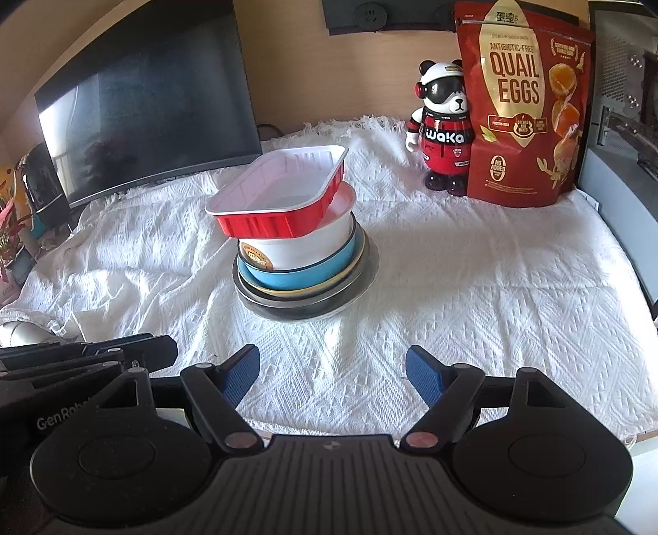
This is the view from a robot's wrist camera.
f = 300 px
camera depth of the point at (108, 122) - 520 mm
the point at (429, 56) camera depth - 446 mm
the point at (251, 190) camera distance - 336 mm
measured depth of the point at (260, 118) - 619 mm
front-most of the point at (215, 345), the point at (361, 63) - the point at (215, 345)
3D dist the point at (483, 81) to the point at (429, 56) - 165 mm
